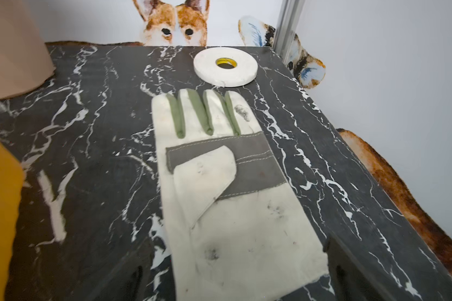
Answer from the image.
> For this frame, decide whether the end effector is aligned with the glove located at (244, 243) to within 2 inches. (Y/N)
N
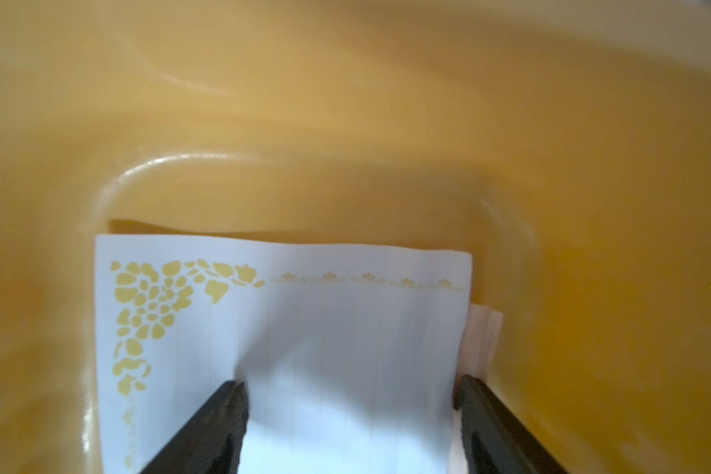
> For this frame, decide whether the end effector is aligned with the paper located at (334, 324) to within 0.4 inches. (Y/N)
N
